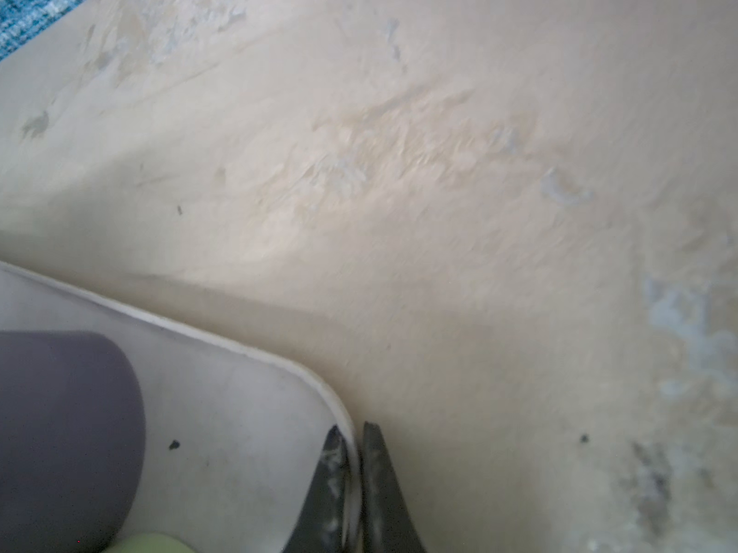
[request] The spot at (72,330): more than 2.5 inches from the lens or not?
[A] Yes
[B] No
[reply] [A]
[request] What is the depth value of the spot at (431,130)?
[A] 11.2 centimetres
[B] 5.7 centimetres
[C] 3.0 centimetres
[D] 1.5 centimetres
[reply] [A]
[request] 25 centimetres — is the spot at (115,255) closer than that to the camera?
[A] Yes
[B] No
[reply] [A]
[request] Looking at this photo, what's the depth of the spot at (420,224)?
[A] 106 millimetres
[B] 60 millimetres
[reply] [A]
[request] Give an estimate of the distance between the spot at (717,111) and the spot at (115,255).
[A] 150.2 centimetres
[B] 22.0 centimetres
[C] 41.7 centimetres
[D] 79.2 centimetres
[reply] [B]
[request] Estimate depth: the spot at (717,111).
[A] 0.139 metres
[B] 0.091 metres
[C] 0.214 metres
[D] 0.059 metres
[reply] [B]
